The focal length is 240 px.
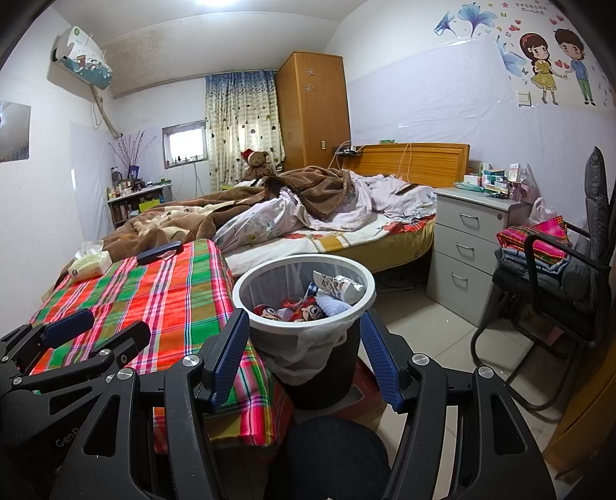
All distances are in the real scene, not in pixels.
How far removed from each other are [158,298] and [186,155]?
2748 millimetres

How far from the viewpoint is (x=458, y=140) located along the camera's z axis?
111.5 cm

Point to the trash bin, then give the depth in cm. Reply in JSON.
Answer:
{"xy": [303, 303], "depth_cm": 43.9}

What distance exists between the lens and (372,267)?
3.171 feet

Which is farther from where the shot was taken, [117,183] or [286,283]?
[117,183]

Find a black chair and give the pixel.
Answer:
(554, 292)

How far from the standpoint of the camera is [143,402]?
0.205ft

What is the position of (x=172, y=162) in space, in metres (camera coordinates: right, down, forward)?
(-1.587, -1.144, 2.456)

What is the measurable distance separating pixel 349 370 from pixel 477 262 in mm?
797

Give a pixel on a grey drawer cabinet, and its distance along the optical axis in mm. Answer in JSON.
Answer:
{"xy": [466, 246], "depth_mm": 847}

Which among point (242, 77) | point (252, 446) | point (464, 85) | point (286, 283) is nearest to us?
point (252, 446)

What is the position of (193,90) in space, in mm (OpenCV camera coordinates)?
(-1329, -2038, 2185)

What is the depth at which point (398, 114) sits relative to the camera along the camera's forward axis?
1.54 m

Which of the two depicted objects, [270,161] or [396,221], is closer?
[396,221]

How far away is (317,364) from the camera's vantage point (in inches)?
11.81

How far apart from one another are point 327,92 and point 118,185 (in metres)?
2.52

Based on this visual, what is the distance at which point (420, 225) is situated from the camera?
1022mm

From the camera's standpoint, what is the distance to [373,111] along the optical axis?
5.914 feet

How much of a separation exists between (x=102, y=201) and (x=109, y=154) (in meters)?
0.64

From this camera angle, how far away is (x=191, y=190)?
8.550ft
